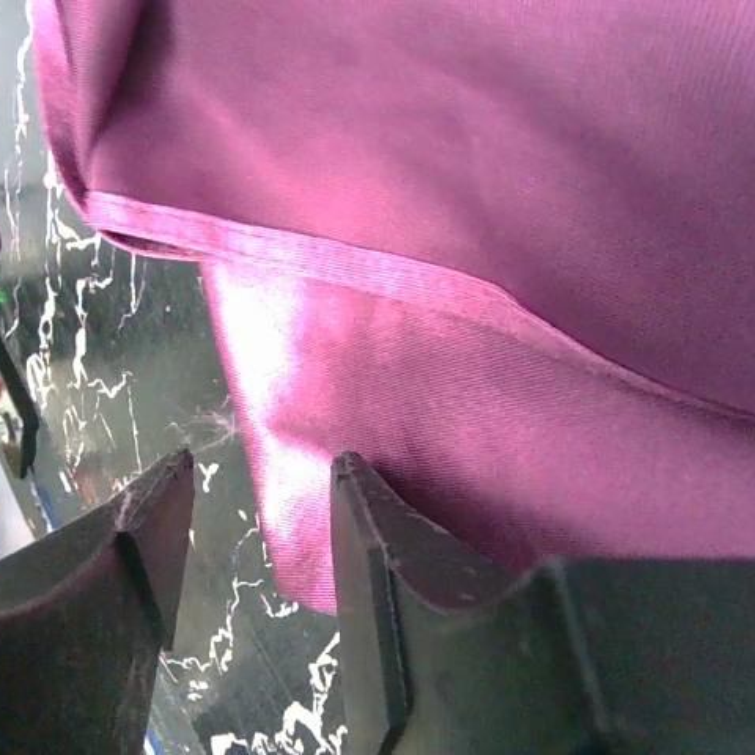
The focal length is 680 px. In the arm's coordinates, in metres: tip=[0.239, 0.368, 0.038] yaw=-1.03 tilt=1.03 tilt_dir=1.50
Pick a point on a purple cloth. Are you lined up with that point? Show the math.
Purple cloth: pixel (567, 224)
Going straight down, the gripper lands at: (294, 452)
Offset right in the image ≈ 0.060 m
Offset up in the image ≈ 0.056 m
Image right, in the arm's axes = (cos(yaw), sin(yaw)) = (cos(-1.03), sin(-1.03)) = (0.515, -0.857)
Image up, in the arm's axes = (-sin(yaw), cos(yaw)) = (0.857, 0.515)
Move = offset right × image right + offset up × image up = 0.060 × (0.515, -0.857) + 0.056 × (0.857, 0.515) = (0.079, -0.023) m
Target = tip + move = (0.239, 0.368) + (0.079, -0.023) = (0.318, 0.345) m
Length of the move = √(0.079² + (-0.023)²) = 0.082 m
Lined up (within 0.02 m)? 0.082 ≥ 0.02, so no
